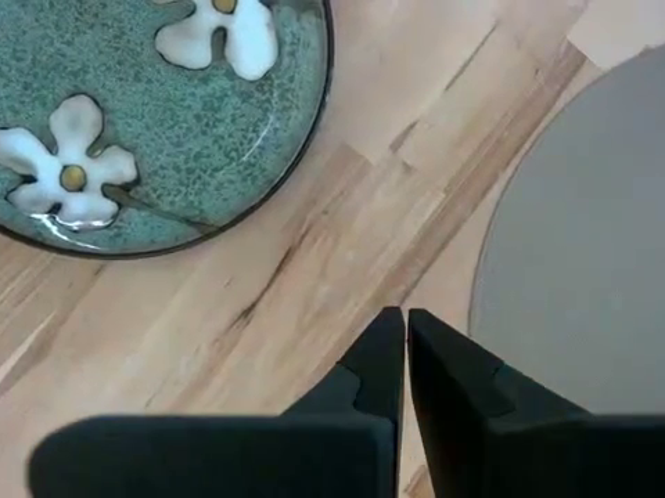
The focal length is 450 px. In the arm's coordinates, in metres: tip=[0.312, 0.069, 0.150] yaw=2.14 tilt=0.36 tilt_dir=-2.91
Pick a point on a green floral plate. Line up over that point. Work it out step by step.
Green floral plate: pixel (105, 112)
Spot straight below the gripper: (357, 283)
Error right in the picture ≈ -0.130 m
Error up in the picture ≈ 0.090 m
Picture right, in the arm's axes = (cos(yaw), sin(yaw)) = (cos(2.14), sin(2.14)) = (-0.539, 0.842)
Picture up, in the arm's axes = (-sin(yaw), cos(yaw)) = (-0.842, -0.539)
Move = error right × picture right + error up × picture up = -0.130 × (-0.539, 0.842) + 0.090 × (-0.842, -0.539) = (-0.006, -0.158) m
Goal = tip + move = (0.312, 0.069) + (-0.006, -0.158) = (0.306, -0.089) m
Distance to move = √((-0.006)² + (-0.158)²) = 0.158 m
Lined up before the move (within 0.02 m)? 0.158 ≥ 0.02, so no
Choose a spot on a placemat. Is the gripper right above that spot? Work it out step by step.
Placemat: pixel (657, 237)
Spot straight below the gripper: (357, 283)
Error right in the picture ≈ 0.195 m
Error up in the picture ≈ 0.026 m
Picture right, in the arm's axes = (cos(yaw), sin(yaw)) = (cos(2.14), sin(2.14)) = (-0.539, 0.842)
Picture up, in the arm's axes = (-sin(yaw), cos(yaw)) = (-0.842, -0.539)
Move = error right × picture right + error up × picture up = 0.195 × (-0.539, 0.842) + 0.026 × (-0.842, -0.539) = (-0.127, 0.150) m
Goal = tip + move = (0.312, 0.069) + (-0.127, 0.150) = (0.185, 0.219) m
Distance to move = √((-0.127)² + 0.150²) = 0.197 m
Lined up (within 0.02 m)? 0.197 ≥ 0.02, so no
